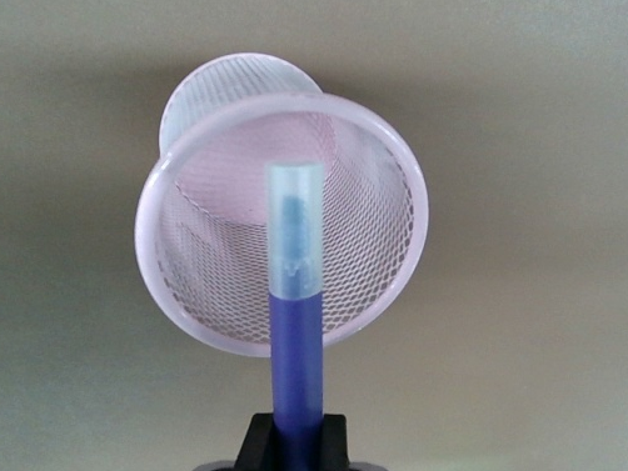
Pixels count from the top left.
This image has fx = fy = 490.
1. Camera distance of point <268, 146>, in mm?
229 mm
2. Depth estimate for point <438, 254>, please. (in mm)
287 mm
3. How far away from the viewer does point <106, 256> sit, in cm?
23.6 cm
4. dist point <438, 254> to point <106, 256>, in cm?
18.2 cm
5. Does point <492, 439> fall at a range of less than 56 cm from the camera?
Yes
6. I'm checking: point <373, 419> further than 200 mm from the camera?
Yes
